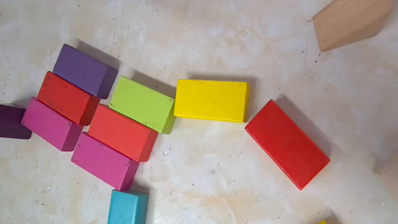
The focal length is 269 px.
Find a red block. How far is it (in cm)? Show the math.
Position in the image: (287, 144)
Opposite edges: (257, 114), (315, 175)
Apparent size = √((315 - 257)² + (175 - 114)²) = 84 px
Actual size ≈ 6.0 cm
Distance from the camera = focal length × actual size / apparent size = 269 × 6.0 / 84 = 19.2 cm
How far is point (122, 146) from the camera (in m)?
0.240
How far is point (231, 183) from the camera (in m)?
0.226
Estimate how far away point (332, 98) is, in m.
0.209
